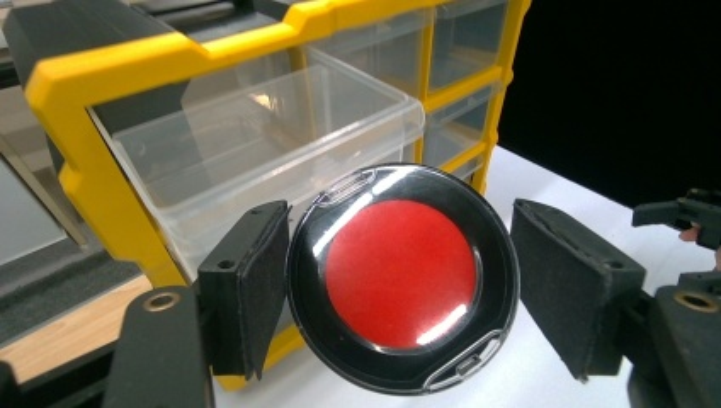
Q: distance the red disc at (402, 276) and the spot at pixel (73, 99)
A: 0.163 m
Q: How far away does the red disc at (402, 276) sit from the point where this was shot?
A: 0.080 m
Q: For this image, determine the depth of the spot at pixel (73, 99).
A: 0.156 m
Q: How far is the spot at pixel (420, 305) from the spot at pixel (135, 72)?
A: 0.167 m
